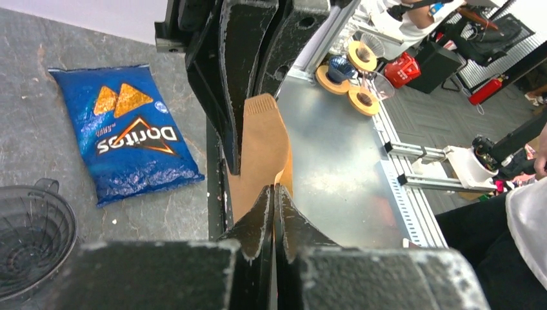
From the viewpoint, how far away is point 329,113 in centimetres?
83.8

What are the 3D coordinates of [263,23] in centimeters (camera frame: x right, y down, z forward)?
(-0.6, -5.8, 12.2)

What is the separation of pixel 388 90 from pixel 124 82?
752mm

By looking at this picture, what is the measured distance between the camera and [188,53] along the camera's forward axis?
0.559 ft

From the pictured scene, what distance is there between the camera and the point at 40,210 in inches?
11.25

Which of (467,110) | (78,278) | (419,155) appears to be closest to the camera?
(78,278)

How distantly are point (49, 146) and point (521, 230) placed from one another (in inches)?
44.65

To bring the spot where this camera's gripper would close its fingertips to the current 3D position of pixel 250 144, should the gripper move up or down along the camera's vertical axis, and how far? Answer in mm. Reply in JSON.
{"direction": "up", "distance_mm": 25}

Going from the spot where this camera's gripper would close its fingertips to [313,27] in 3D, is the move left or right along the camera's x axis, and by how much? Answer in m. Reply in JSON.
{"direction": "right", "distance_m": 0.019}

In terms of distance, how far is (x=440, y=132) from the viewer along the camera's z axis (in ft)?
9.023

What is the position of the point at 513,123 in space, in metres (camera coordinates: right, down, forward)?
(3.175, -0.430, 3.710)

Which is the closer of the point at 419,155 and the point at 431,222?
the point at 431,222

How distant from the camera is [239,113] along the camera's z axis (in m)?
0.165

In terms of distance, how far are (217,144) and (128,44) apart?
0.337m

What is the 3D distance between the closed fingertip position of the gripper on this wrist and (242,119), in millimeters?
49

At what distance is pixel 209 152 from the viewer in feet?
1.956

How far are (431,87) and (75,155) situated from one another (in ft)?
11.075

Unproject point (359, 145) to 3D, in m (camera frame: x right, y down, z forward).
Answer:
(0.237, -0.029, 0.810)

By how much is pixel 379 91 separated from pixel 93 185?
0.820 m

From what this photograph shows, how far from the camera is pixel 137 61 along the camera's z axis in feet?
2.125

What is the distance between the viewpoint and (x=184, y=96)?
0.647 metres

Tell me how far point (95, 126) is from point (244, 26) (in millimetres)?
480

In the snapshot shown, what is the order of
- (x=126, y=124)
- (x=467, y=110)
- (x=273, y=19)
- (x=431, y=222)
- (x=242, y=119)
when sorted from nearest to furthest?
(x=273, y=19) → (x=242, y=119) → (x=126, y=124) → (x=431, y=222) → (x=467, y=110)

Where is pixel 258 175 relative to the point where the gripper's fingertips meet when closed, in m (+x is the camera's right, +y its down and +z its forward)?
(-0.009, -0.008, 0.005)

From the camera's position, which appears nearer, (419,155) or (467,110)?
(419,155)

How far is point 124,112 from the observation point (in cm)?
51.6

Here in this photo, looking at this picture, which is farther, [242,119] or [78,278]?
[242,119]
